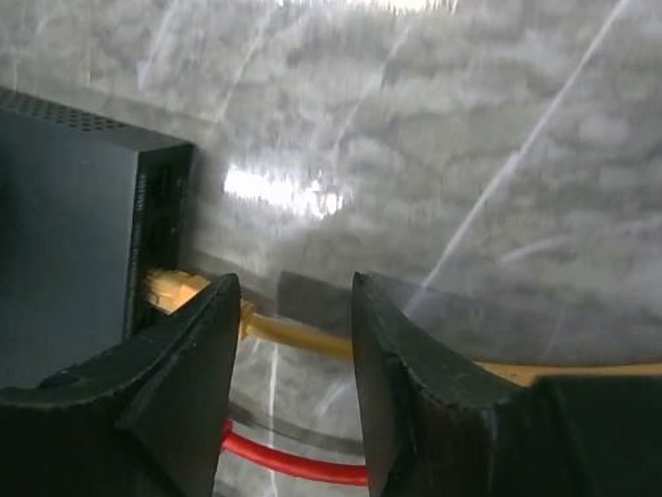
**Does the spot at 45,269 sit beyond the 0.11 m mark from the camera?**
Yep

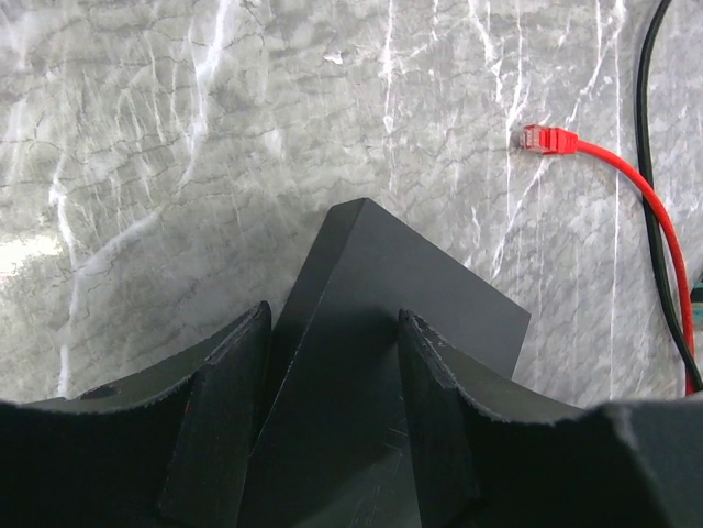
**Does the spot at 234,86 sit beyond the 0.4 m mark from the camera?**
Nope

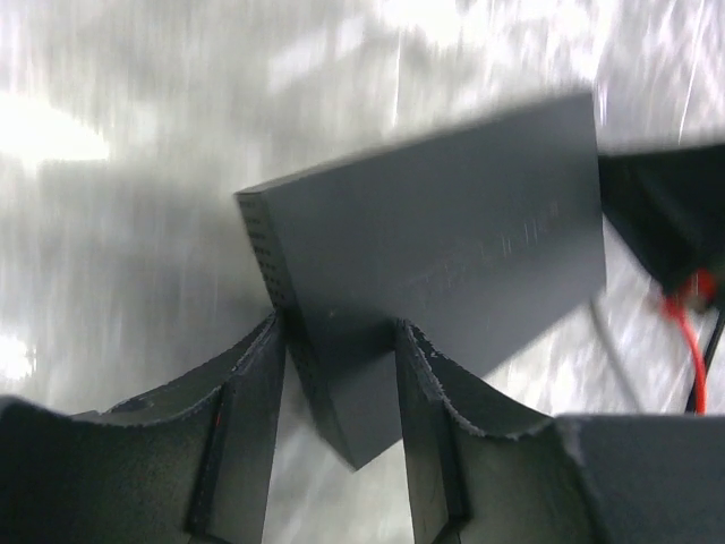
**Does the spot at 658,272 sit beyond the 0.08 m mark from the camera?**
Yep

